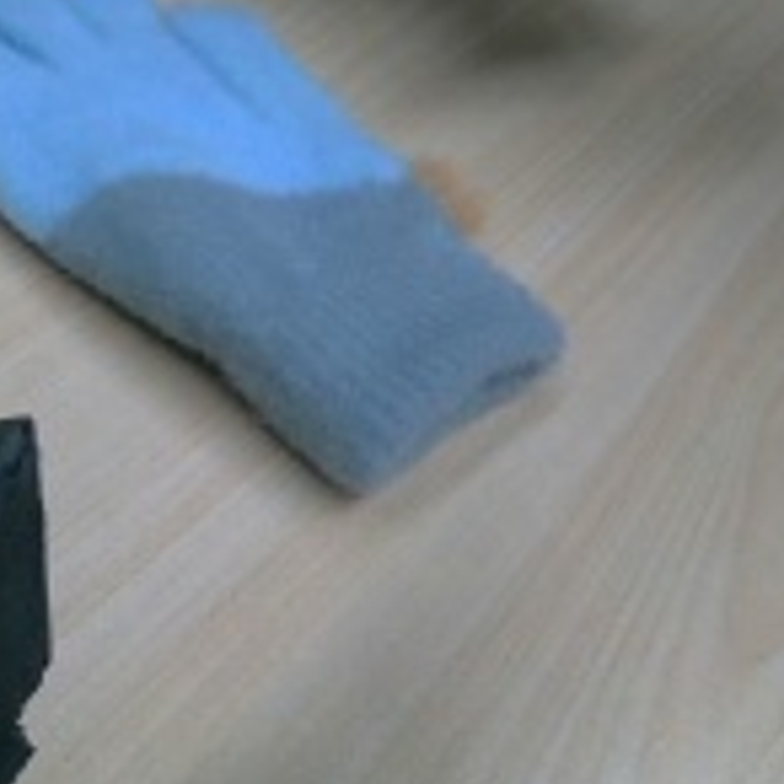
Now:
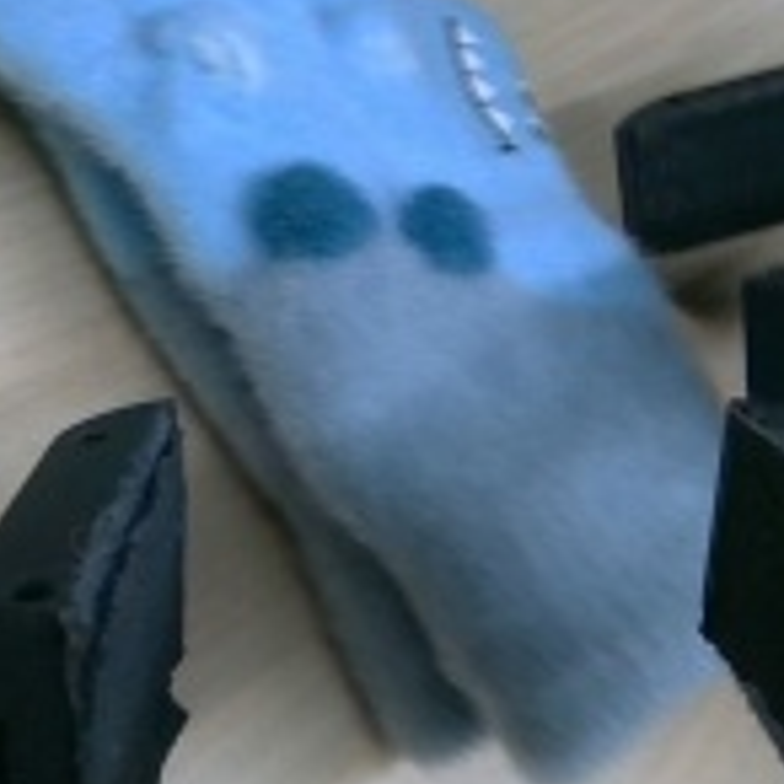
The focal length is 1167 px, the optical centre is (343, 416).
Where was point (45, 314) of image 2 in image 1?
[2, 288]
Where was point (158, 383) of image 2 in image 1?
[97, 310]
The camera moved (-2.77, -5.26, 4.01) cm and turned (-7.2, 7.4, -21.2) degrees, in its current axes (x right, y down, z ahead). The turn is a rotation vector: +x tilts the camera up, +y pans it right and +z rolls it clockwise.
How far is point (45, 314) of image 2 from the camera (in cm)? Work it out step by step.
Same point in image 1: (2, 288)
Lens distortion: small
Corrected for the turn = (2, 288) rotated by (7.2, -7.4, 21.2) degrees = (-74, -23)
Parallax in y = -23 − 314 = -337 px
Pixels from centre = -23 − 416 = -439 px
Depth = (focal length × move down − pixels from centre × move ahead) / parallax = (1167 × (-5.26) − (-439) × 4.01) / (-337) = (-6138.42 − (-1760.39)) / (-337) = -4378.03 / (-337) = 13.0 cm
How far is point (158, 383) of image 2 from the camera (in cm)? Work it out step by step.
Same point in image 1: (97, 310)
Lens distortion: small
Corrected for the turn = (97, 310) rotated by (7.2, -7.4, 21.2) degrees = (16, 40)
Parallax in y = 40 − 383 = -343 px
Pixels from centre = 40 − 416 = -376 px
Depth = (focal length × move down − pixels from centre × move ahead) / parallax = (1167 × (-5.26) − (-376) × 4.01) / (-343) = (-6138.42 − (-1507.76)) / (-343) = -4630.66 / (-343) = 13.5 cm
